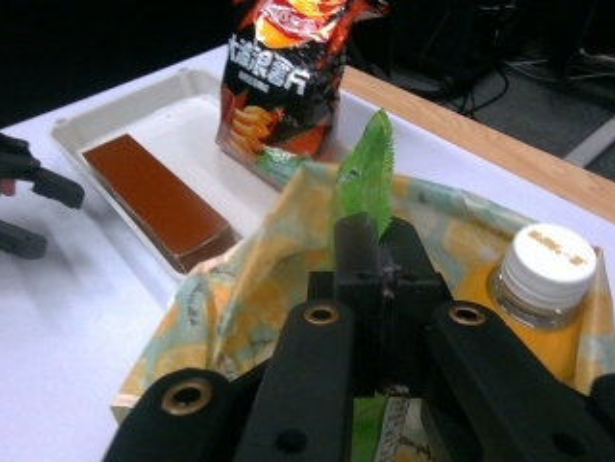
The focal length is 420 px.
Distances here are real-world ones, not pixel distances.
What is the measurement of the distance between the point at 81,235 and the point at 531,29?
209.6cm

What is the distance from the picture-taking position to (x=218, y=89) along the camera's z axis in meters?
0.555

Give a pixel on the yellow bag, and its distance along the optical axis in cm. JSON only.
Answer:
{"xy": [239, 289], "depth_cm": 24.1}

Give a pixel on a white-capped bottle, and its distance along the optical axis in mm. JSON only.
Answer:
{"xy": [544, 276], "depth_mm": 144}

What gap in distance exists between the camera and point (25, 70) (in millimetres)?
984

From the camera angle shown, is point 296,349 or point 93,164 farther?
point 93,164

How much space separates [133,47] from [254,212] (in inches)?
35.61

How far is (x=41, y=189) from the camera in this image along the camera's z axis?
0.359 m

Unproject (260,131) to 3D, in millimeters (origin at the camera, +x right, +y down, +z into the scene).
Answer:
(-42, -89, 378)

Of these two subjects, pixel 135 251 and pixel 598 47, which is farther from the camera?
pixel 598 47

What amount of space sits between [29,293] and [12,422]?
115mm

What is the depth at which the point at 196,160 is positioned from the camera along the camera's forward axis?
0.480m

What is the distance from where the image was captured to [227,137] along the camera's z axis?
0.422 m

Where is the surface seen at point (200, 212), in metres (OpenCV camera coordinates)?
(-0.084, -0.015, 0.337)

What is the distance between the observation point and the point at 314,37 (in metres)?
0.349

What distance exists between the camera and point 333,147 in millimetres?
408

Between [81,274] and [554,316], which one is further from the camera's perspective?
[81,274]

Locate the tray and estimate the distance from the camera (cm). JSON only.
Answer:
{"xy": [102, 120], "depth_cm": 51.8}

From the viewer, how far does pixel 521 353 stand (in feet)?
0.201

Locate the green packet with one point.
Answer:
(364, 178)

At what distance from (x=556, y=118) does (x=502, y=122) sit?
0.672 ft
